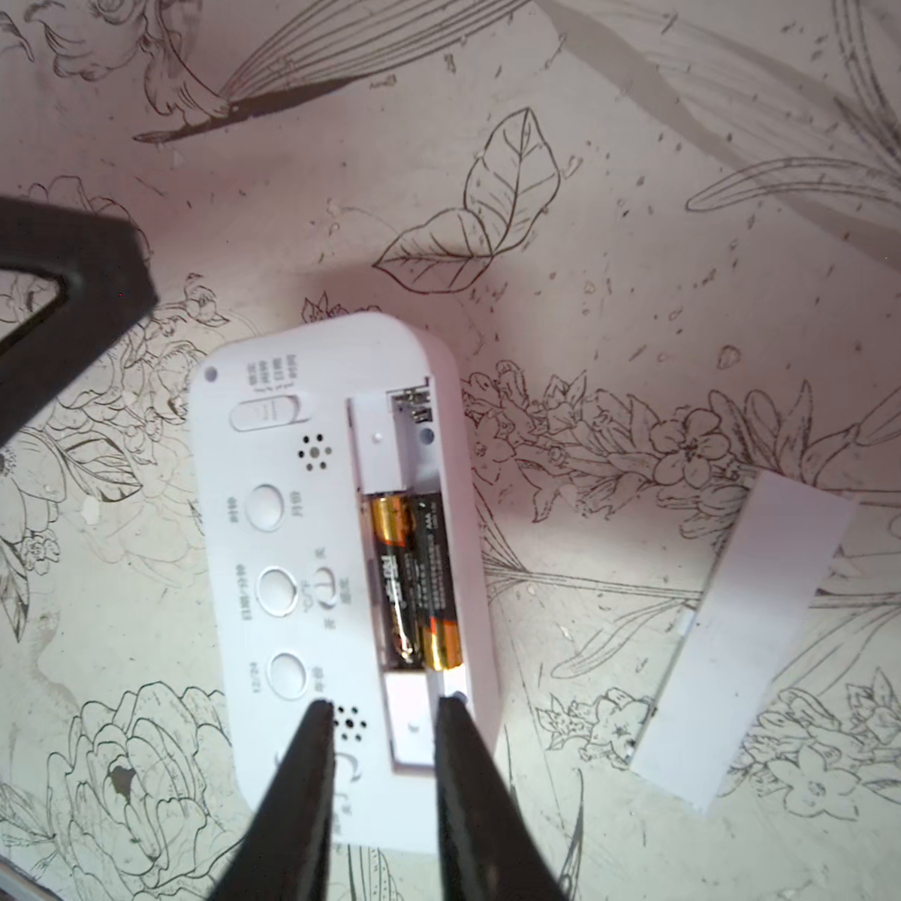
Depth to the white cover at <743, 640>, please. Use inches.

5.8 in

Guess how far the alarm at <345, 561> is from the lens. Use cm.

13.8 cm

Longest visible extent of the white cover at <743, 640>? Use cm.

9.6 cm

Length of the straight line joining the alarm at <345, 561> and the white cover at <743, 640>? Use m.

0.117 m

